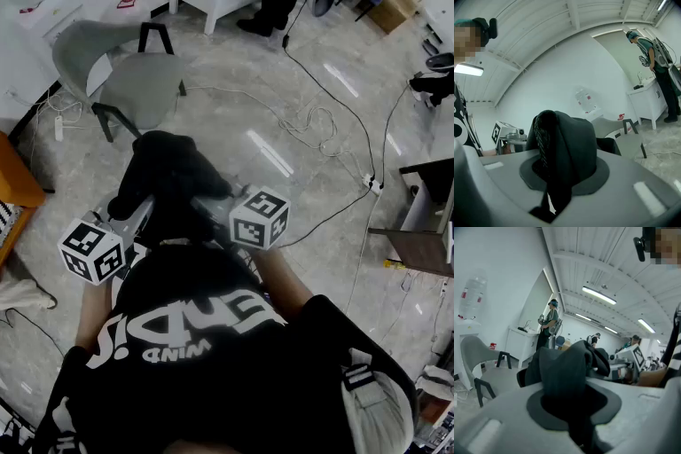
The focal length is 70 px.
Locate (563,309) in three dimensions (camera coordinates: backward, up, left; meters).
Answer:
(-4.952, 2.252, 0.326)

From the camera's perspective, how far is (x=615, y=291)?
72.61 inches

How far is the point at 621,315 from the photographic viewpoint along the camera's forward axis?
3.10m

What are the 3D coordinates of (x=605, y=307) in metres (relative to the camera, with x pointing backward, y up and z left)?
(-3.079, 1.639, -1.825)

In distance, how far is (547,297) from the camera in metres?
2.73

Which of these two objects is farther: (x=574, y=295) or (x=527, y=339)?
(x=574, y=295)

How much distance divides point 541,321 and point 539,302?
125.7 cm

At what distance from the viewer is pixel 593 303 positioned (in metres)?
3.08

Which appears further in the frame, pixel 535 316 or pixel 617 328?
pixel 617 328

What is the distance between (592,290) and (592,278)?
0.41 meters

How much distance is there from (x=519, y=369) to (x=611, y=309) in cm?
429.0

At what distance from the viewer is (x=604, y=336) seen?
5265mm

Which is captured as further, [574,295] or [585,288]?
[574,295]

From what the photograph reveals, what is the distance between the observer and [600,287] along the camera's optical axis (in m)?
2.05

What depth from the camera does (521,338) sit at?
51.56 inches

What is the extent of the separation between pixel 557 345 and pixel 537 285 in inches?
106.71

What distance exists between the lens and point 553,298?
3182mm

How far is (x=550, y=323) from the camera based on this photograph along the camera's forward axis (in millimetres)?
1481

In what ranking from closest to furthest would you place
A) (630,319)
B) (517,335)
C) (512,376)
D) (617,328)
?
(512,376), (517,335), (630,319), (617,328)

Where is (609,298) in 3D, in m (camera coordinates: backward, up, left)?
(-1.947, 1.374, -1.355)

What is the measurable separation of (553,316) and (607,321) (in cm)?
479.4

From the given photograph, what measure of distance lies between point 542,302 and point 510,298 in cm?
164.9

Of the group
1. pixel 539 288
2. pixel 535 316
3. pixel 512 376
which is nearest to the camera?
pixel 512 376
